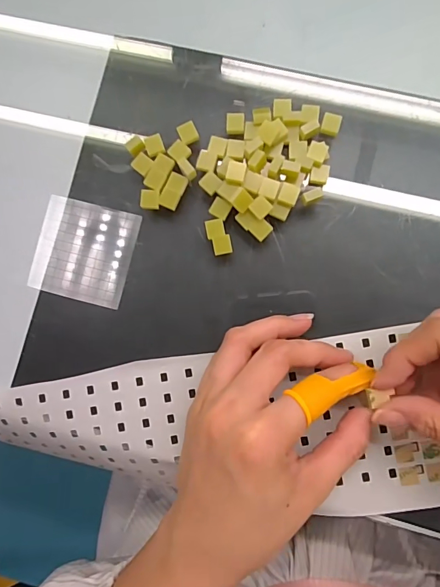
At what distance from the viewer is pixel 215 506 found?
19.0cm

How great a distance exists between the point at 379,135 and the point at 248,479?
900 mm

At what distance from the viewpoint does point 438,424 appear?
186 millimetres

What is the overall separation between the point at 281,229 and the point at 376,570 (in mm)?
272

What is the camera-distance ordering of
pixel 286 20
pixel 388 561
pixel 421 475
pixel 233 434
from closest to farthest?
1. pixel 233 434
2. pixel 421 475
3. pixel 388 561
4. pixel 286 20

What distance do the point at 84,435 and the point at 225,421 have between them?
101mm

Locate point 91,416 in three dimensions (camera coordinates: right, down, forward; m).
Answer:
(-0.074, 0.071, 0.241)

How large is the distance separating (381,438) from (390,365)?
0.184ft

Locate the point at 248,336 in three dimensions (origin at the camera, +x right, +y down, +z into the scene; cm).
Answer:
(1.5, 2.2, 21.5)

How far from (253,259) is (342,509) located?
0.482ft

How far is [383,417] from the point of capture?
20.0 cm

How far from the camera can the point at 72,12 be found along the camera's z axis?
1.407 metres

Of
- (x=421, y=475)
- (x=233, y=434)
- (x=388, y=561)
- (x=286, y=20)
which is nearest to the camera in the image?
(x=233, y=434)

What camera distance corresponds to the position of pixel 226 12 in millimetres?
1219

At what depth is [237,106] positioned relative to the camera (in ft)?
3.233

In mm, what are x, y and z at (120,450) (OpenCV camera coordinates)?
(-58, 92, 243)

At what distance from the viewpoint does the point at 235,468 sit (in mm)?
181

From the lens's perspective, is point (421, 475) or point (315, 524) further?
point (315, 524)

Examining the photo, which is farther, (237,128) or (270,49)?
(270,49)

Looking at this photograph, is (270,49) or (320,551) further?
(270,49)

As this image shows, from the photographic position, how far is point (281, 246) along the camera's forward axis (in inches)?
9.53

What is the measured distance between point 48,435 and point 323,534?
22.3 cm

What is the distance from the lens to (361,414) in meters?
0.208
